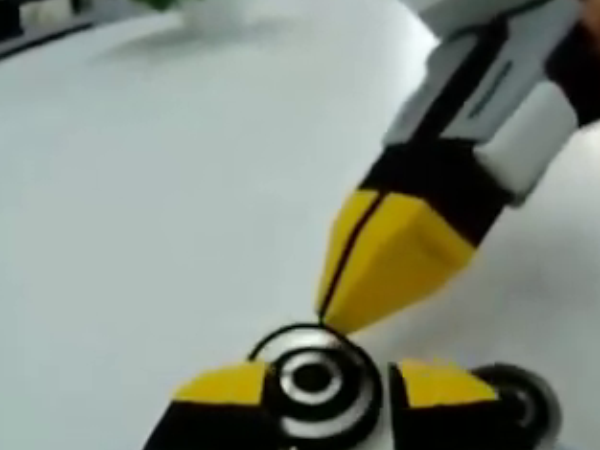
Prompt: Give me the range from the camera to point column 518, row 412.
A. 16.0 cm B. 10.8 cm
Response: B.

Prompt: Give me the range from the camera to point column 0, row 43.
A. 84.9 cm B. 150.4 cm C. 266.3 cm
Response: B.

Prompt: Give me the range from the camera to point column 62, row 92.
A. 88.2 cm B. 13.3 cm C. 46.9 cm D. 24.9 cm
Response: C.

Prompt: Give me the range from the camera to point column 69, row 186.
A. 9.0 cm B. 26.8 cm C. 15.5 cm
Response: B.

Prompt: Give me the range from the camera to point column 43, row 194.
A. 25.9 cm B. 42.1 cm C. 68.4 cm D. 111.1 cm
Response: A.

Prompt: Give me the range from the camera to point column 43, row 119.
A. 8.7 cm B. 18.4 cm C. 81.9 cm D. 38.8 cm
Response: D.

